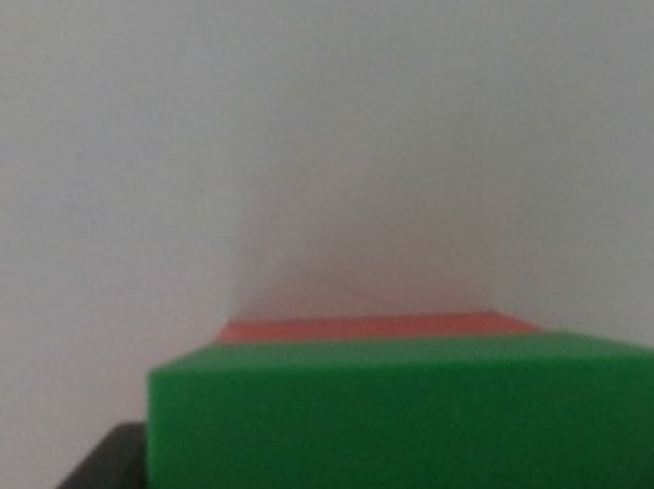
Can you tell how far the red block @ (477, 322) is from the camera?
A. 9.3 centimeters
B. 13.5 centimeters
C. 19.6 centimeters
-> C. 19.6 centimeters
